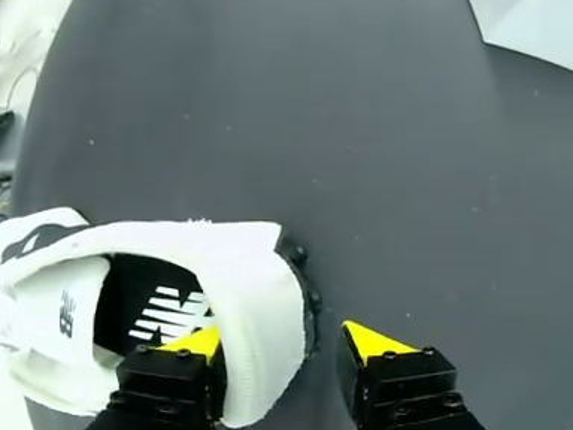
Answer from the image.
Q: What's the z-distance of the surface at (x=285, y=153) from the camera?
a) 195 millimeters
b) 420 millimeters
c) 91 millimeters
d) 42 millimeters
A: a
Q: Which one is less deep in the scene, the surface at (x=38, y=291) or the surface at (x=343, y=103)?
a) the surface at (x=38, y=291)
b) the surface at (x=343, y=103)
A: a
Q: For the surface at (x=497, y=64) and the surface at (x=396, y=387), which is farther from the camera?
a) the surface at (x=396, y=387)
b) the surface at (x=497, y=64)
A: b
Q: Please report the distance between the lens and the surface at (x=205, y=212).
a) 138 millimeters
b) 195 millimeters
A: b
Q: For this image, determine the depth of the surface at (x=400, y=169).
a) 191 millimeters
b) 915 millimeters
c) 418 millimeters
d) 2005 millimeters
A: a
